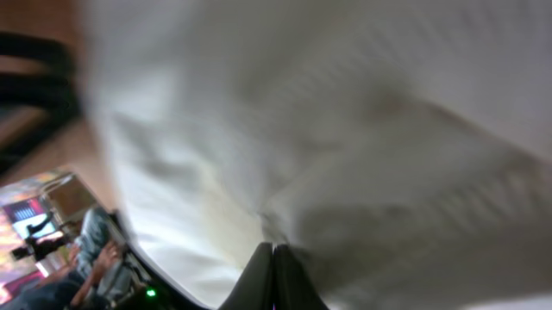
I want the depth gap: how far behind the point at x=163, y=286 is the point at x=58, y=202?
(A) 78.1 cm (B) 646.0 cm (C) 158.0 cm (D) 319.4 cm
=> (C)
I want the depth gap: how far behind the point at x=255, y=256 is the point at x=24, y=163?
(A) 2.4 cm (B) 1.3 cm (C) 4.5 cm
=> (A)
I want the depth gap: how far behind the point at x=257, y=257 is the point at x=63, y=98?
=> 2.5 cm
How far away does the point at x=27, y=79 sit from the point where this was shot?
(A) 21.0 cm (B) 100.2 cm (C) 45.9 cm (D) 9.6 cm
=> (D)
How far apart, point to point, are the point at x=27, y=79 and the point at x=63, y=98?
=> 1.2 cm
